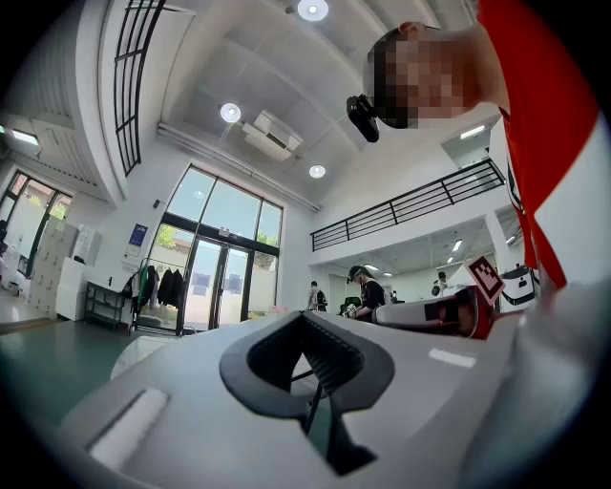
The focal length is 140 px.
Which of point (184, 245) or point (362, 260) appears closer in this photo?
point (184, 245)

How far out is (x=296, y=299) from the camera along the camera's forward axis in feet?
14.989

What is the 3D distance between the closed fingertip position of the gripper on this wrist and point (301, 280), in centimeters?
497.3

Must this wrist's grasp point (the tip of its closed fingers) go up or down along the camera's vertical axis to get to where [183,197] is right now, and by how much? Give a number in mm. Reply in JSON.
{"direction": "up", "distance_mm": 1224}

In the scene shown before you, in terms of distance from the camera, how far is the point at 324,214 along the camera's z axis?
18.312 feet

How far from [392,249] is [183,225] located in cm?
601.0

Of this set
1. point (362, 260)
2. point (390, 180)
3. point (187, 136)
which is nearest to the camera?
point (187, 136)

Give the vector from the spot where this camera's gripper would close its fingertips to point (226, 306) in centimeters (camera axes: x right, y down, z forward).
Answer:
(-195.5, 160.9, 316.0)

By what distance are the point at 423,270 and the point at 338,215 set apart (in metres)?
5.082

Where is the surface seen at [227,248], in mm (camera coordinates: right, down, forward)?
(-2063, 205, 3704)

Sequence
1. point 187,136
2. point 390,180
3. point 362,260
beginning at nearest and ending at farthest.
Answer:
1. point 187,136
2. point 390,180
3. point 362,260

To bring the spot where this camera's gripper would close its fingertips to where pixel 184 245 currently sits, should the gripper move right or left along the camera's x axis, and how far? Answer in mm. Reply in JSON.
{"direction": "left", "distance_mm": 2841}

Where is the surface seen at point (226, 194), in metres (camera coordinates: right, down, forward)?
(-2.368, -1.467, 4.082)

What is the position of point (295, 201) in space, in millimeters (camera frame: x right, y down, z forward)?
(-294, -1577, 5644)

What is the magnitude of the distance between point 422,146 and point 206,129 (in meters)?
6.819

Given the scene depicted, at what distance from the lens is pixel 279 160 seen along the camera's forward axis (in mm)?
4248

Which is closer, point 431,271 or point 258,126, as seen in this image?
point 258,126

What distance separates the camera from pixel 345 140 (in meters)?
4.324

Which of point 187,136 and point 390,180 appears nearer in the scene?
point 187,136

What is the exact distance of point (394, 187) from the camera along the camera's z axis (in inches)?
147.46

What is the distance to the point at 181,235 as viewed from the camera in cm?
290.1

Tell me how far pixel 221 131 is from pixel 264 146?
1.639m

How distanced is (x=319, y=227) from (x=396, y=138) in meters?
4.367

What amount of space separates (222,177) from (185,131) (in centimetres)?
190.0

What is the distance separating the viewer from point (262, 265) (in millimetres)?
4314

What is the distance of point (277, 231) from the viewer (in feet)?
16.757

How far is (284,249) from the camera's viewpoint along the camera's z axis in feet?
15.627
